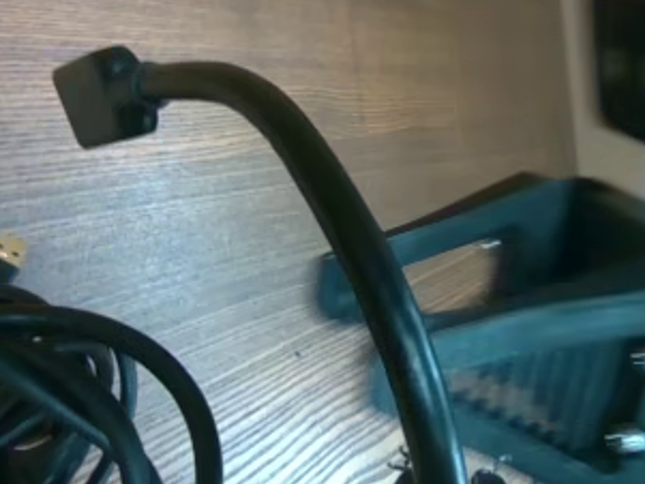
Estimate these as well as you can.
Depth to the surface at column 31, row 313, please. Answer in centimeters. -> 27.0 cm.
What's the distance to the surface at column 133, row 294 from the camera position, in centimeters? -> 36.1 cm.
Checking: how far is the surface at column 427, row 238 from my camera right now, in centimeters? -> 18.7 cm.
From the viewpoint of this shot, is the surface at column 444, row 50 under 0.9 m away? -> Yes.
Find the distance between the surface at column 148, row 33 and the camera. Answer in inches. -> 14.8 in.
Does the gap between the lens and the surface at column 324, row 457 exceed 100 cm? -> No.
